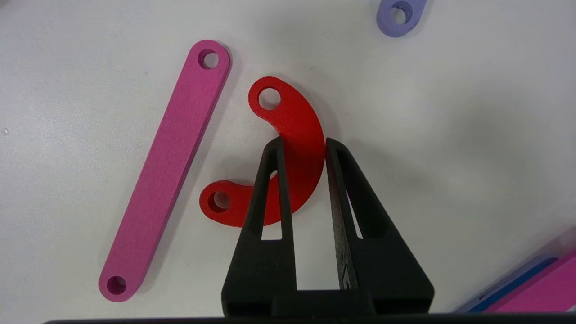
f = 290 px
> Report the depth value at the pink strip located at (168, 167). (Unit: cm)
12.9
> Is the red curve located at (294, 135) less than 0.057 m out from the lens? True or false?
false
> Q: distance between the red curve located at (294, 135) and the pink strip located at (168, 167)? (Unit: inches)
2.3
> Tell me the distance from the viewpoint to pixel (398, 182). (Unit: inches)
5.5
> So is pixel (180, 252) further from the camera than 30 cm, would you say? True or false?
false
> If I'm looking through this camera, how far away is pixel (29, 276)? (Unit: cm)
14.0
